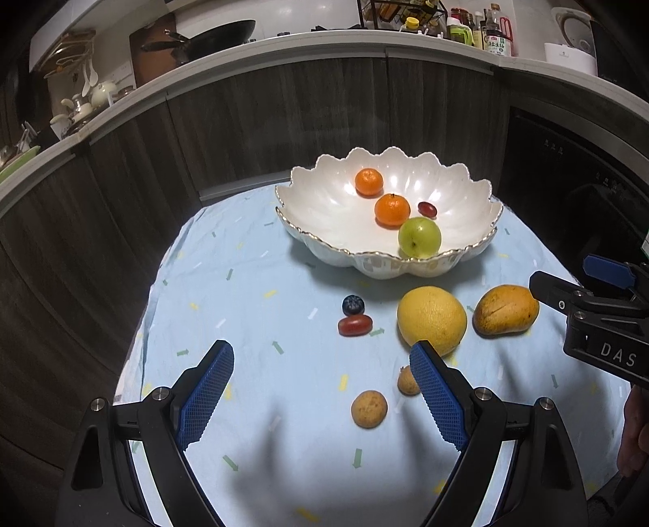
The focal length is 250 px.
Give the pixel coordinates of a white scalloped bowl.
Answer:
(324, 239)

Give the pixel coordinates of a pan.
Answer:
(219, 34)

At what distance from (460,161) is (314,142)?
465 mm

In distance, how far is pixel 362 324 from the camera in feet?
0.699

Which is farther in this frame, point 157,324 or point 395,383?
point 157,324

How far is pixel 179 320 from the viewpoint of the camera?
24.4 cm

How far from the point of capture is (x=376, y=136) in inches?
23.54

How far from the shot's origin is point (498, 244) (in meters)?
0.272

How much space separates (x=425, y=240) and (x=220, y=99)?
0.608 m

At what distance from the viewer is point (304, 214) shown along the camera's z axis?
12.72 inches

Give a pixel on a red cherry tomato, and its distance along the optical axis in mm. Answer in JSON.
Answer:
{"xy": [355, 325], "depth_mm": 213}

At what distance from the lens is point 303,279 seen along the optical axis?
273 mm

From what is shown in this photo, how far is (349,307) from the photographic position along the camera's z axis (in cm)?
23.0

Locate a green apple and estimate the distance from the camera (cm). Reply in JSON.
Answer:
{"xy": [420, 237], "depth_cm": 23.8}

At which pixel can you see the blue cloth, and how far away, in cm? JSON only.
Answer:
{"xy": [252, 292], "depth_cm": 26.7}

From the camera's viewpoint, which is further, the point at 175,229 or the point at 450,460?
the point at 175,229

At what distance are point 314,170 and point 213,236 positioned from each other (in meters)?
0.187

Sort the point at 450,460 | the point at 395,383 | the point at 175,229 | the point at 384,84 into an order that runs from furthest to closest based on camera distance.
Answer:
the point at 175,229 > the point at 384,84 > the point at 395,383 > the point at 450,460

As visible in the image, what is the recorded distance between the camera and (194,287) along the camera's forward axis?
28.0cm

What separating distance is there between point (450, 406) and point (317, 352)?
151 millimetres

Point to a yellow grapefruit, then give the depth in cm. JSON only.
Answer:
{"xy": [432, 320], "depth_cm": 16.5}

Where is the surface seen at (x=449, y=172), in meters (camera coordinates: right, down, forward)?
(0.197, -0.159, 0.324)

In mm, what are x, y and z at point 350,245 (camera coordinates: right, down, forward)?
(35, -37, 298)
